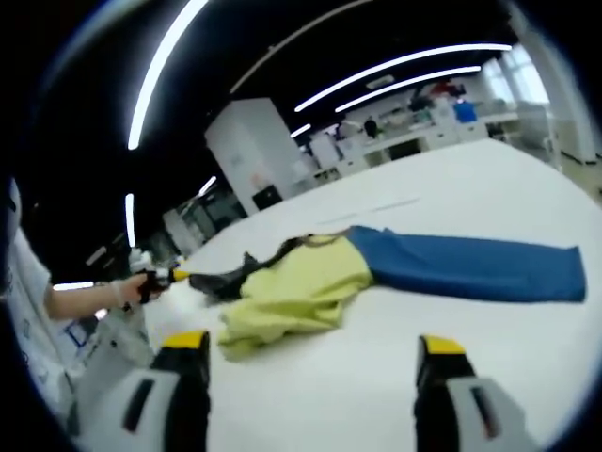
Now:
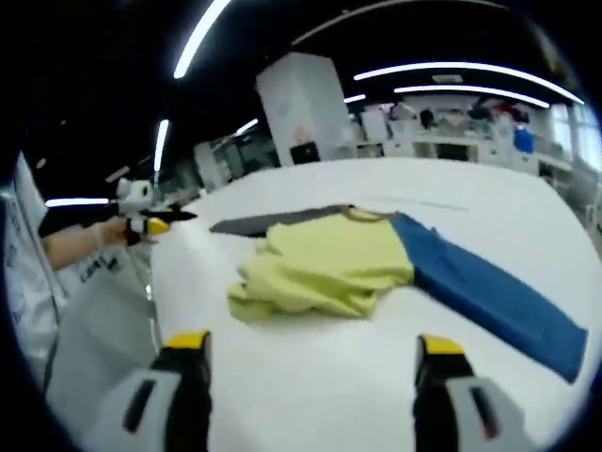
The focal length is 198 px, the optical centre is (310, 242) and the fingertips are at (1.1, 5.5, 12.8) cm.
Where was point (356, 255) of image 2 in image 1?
[320, 276]
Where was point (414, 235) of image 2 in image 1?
[369, 241]
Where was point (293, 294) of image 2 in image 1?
[268, 324]
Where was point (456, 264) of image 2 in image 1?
[412, 251]
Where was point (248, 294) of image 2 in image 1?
[231, 336]
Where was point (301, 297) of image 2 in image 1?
[275, 325]
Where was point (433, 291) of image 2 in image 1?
[395, 283]
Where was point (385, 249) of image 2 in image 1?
[344, 261]
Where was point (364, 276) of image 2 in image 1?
[328, 291]
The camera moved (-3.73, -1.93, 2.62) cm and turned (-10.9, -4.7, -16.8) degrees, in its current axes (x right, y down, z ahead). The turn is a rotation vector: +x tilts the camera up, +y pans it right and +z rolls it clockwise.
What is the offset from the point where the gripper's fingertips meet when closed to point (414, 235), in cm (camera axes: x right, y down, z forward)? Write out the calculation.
In image 1: (369, 241)
Lens distortion: too large to triangulate
Depth by eye ≈ 30.5 cm
Right of the camera ≈ 17.8 cm
Down from the camera ≈ -1.1 cm
Offset = (right, down, depth) − fingertips = (17.8, -1.1, 30.5) − (1.1, 5.5, 12.8) = (16.7, -6.6, 17.7) cm
Between the fingers? no
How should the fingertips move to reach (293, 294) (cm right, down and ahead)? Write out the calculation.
In image 1: (268, 324)
Lens distortion: too large to triangulate
Depth by eye ≈ 21.6 cm
Right of the camera = (x − centre x) × depth / focal length = (293 − 310) × 21.6 / 198 = -1.9 cm
Down from the camera = (y − centre y) × depth / focal length = (294 − 242) × 21.6 / 198 = 5.7 cm
Offset = (right, down, depth) − fingertips = (-1.9, 5.7, 21.6) − (1.1, 5.5, 12.8) = (-3.0, 0.2, 8.8) cm
Between the fingers? no
